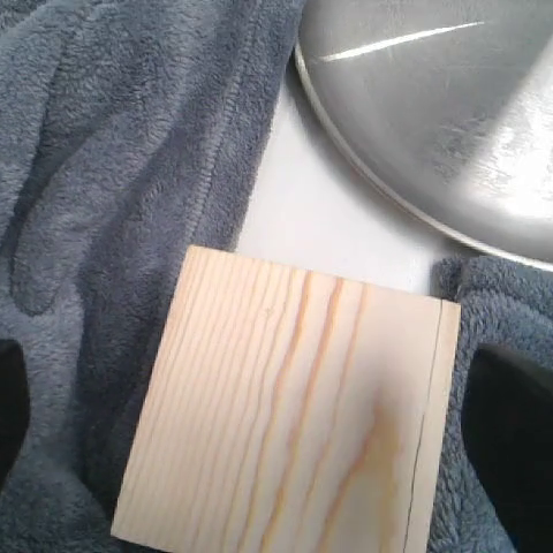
the silver plate at (459, 116) less than 10cm from the end effector fingertips
A: Yes
B: No
Answer: B
Moving forward 8.5cm along where it's aimed, does the hand stay short of the blue-grey towel at (103, 173)?
A: Yes
B: No
Answer: A
how far ahead of the gripper tips is the wooden cube at (296, 414) along its axis
A: 2.7cm
B: 1.7cm
Answer: A
Is the wooden cube at (296, 414) positioned to the left or right of the gripper in this frame?
A: left
B: right
Answer: B
Gripper needs to face the blue-grey towel at (103, 173). What's the shift across and up/down?
A: 5.6cm to the right, then 2.3cm down
B: 5.6cm to the right, then 2.3cm up
C: 5.6cm to the left, then 2.3cm down
D: 5.6cm to the left, then 2.3cm up
Answer: D
In the gripper's own coordinates, how far up or down is the wooden cube at (296, 414) from its approach axis?
A: 2.0cm down
B: 2.0cm up
Answer: A
